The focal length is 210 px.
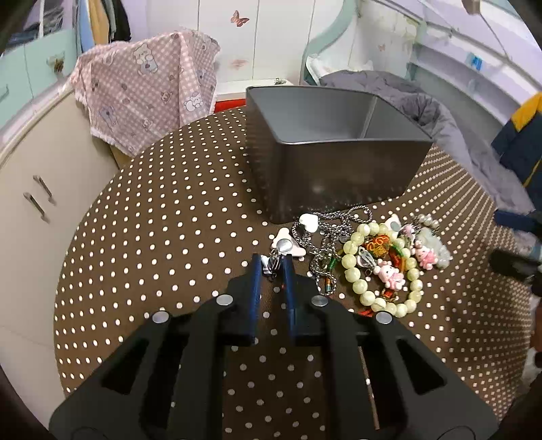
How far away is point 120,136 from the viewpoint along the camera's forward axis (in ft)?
2.245

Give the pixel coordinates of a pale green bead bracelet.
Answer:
[354,271]

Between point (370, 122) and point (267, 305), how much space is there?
209 millimetres

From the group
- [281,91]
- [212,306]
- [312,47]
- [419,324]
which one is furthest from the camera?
[312,47]

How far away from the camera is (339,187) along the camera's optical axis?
5.39 inches

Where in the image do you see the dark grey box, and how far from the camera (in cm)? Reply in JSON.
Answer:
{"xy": [339, 169], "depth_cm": 12.3}

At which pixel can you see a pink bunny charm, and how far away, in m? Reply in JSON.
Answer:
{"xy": [390, 274], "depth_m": 0.116}

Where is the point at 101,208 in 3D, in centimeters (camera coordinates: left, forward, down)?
(15.6, 14.4, -0.1)

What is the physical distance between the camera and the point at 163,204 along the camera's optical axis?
0.506 feet

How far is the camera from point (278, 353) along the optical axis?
94mm

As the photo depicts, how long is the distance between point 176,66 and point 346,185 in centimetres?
76.8

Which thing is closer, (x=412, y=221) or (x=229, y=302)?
(x=229, y=302)

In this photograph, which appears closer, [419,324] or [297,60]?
[419,324]

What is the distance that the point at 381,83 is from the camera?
3.506ft

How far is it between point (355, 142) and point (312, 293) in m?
0.084

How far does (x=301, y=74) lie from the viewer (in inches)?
53.37

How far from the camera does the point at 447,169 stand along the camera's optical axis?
0.755 ft

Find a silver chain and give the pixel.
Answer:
(325, 230)

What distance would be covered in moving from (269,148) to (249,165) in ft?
0.258

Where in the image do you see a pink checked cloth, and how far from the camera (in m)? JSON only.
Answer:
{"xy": [146, 91], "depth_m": 0.598}

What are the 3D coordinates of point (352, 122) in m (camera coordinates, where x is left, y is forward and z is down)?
(-0.089, 0.206, -0.097)

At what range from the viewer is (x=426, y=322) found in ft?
0.333
